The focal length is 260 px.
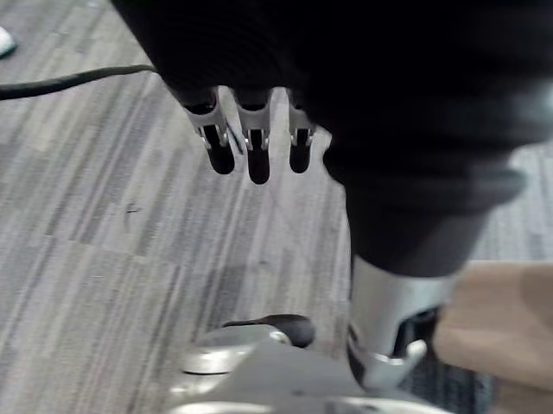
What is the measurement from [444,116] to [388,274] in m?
0.042

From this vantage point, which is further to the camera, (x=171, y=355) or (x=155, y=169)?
(x=155, y=169)

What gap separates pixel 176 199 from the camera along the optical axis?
615 millimetres

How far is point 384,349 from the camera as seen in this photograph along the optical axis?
0.090 meters

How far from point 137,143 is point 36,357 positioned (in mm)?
495

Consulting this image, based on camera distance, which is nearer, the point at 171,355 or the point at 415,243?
the point at 415,243

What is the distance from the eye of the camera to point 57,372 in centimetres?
48.7

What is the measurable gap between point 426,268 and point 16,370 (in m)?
0.736

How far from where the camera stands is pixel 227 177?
2.114ft

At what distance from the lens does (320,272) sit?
57.4cm

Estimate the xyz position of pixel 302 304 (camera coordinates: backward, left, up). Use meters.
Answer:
(-0.548, -0.038, -0.189)

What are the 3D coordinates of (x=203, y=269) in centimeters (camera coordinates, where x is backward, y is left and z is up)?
(-56.4, 17.6, -11.8)

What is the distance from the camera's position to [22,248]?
1.799 feet

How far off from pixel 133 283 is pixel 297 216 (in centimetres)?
38.2

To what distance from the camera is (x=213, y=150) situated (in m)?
0.155

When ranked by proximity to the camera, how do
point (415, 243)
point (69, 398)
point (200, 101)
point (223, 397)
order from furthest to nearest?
point (69, 398) → point (223, 397) → point (200, 101) → point (415, 243)

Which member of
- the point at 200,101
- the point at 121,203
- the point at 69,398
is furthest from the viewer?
the point at 121,203

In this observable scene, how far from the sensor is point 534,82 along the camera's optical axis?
0.147 ft

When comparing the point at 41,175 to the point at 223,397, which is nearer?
the point at 223,397

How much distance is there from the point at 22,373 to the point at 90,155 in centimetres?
47.2

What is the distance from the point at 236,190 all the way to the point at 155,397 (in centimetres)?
44.5

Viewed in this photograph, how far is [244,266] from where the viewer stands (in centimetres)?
57.0

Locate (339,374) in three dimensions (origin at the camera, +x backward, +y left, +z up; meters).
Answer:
(-0.176, -0.037, -0.108)
